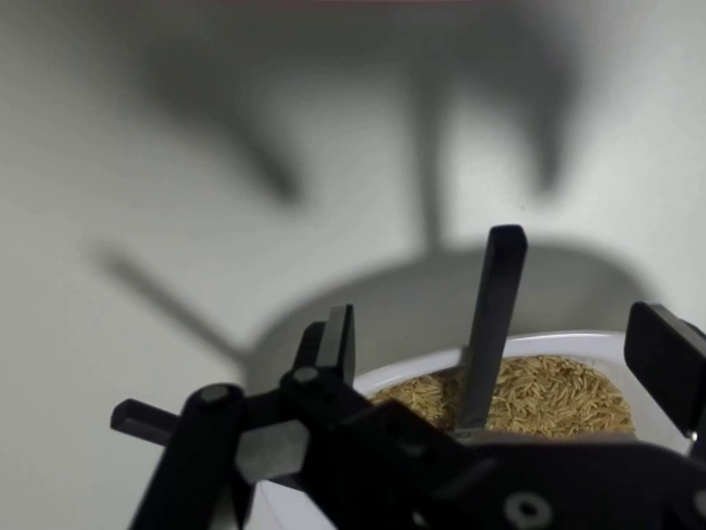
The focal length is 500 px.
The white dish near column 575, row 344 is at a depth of 0.18 m.
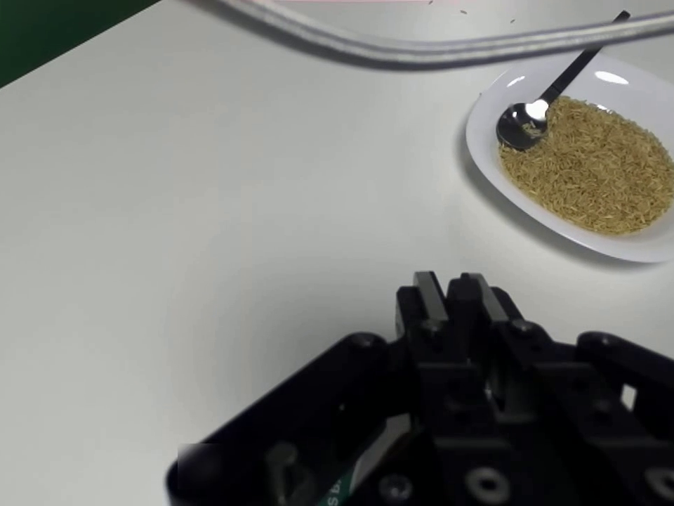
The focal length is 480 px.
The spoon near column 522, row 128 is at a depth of 0.41 m.
